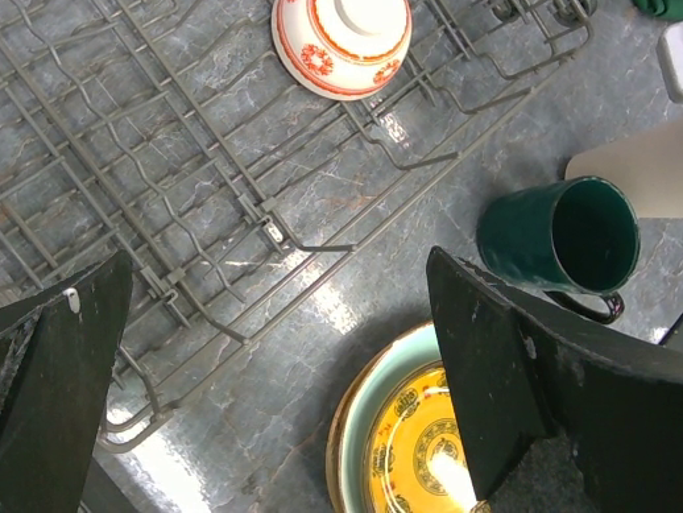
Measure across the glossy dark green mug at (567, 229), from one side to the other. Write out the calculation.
Physical span ~ 9.2 cm
Edge pixels: (541, 287), (591, 177)
Apparent span = sqrt((591 - 541)**2 + (287 - 177)**2) = 121 px
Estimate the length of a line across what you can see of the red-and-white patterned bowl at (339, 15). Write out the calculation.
Physical span ~ 10.4 cm
Edge pixels: (272, 27), (410, 27)
Apparent span = 410 - 272 = 138 px
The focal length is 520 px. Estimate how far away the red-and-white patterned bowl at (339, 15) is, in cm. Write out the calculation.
Distance = focal length * physical span / apparent span = 520 * 10.4 / 138 = 39.2 cm
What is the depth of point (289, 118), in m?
0.40
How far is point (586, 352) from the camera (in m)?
0.07
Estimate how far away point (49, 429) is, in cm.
9.8
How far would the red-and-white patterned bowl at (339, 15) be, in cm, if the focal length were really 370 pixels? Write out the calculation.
Distance = focal length * physical span / apparent span = 370 * 10.4 / 138 = 27.9 cm
